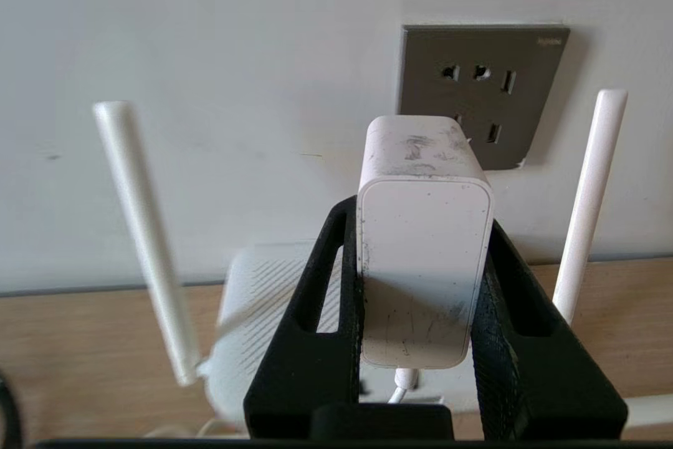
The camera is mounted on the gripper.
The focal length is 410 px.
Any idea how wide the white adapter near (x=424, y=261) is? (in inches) 1.2 inches
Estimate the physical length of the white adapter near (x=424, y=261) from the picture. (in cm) 7.2 centimeters
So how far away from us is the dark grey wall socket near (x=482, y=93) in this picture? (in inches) 9.4 inches
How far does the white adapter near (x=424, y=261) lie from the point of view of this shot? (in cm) 9.5 centimeters
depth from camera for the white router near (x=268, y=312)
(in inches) 10.9 inches
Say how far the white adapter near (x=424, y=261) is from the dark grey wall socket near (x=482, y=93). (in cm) 17.7 centimeters
